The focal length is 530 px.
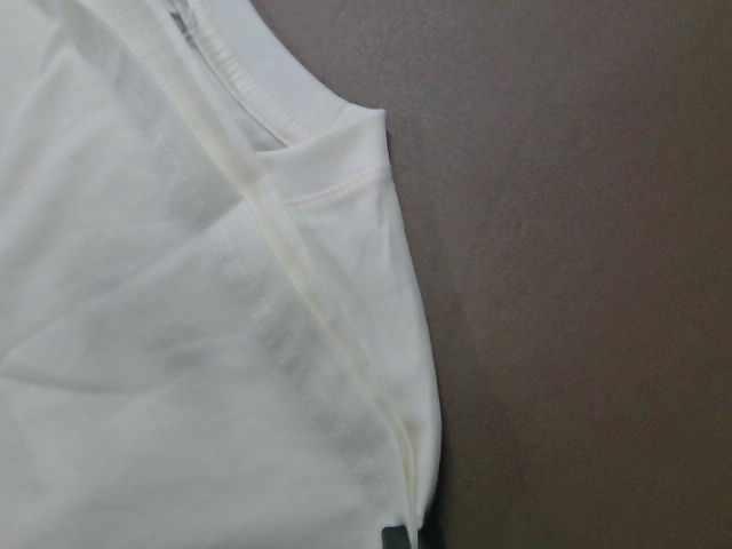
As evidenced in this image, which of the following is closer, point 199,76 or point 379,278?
point 379,278

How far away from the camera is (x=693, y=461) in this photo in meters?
0.159

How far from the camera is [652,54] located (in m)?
0.189

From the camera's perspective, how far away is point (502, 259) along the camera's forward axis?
0.181 meters

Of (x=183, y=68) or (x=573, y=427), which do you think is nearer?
(x=573, y=427)

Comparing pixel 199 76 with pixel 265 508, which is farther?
pixel 199 76

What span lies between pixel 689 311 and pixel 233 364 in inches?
5.96

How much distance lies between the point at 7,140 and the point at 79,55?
0.150ft

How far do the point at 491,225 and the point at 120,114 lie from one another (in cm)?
15.2

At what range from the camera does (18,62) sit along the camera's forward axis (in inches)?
8.83

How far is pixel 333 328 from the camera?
0.182m

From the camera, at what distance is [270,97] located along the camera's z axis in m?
0.205

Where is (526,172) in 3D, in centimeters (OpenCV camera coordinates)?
(5.6, -3.5, 18.6)

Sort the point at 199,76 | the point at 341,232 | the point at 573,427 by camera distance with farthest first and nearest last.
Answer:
the point at 199,76, the point at 341,232, the point at 573,427

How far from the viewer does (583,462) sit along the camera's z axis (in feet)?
0.537

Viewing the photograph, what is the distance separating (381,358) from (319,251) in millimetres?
44

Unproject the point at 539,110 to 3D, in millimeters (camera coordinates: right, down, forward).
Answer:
(62, -59, 191)

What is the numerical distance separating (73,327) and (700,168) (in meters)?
0.228

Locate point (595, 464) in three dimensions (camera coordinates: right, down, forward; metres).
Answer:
(0.070, 0.059, 0.163)

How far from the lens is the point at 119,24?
22.0 centimetres

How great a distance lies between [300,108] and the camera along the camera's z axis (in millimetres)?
202

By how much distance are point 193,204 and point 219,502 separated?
10.6cm

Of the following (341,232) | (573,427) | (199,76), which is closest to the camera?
(573,427)
